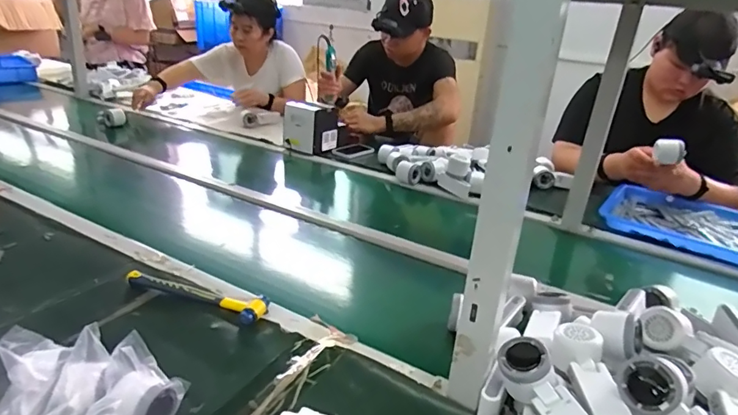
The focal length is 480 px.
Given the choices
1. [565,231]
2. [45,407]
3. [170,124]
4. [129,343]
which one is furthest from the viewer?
[170,124]

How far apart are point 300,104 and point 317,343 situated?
938 millimetres

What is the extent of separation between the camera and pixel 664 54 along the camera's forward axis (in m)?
1.394

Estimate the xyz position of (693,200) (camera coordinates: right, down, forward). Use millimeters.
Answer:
(866, -19, 1280)

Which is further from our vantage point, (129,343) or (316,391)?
(316,391)

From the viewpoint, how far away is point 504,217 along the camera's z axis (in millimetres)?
520

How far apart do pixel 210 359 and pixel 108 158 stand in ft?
3.322

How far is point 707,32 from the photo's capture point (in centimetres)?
131.0

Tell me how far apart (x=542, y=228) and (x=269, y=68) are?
136.0 cm

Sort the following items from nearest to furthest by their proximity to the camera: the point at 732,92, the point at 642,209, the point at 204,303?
the point at 204,303 → the point at 642,209 → the point at 732,92

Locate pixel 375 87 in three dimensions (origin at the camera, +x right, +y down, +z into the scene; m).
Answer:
(0.026, -0.483, 1.931)

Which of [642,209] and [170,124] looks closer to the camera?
[642,209]

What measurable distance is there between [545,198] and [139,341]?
1165 mm

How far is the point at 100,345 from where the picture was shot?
0.555 m

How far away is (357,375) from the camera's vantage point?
615mm

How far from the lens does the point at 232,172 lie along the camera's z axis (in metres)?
2.277

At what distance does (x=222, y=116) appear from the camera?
1.928 meters

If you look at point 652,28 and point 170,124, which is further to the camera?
point 170,124

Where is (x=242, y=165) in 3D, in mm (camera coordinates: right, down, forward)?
(-574, -192, 2173)

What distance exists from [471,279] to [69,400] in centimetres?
44.0

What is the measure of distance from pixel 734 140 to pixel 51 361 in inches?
67.32

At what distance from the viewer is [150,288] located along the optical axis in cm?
78.2

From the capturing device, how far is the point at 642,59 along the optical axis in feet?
4.999
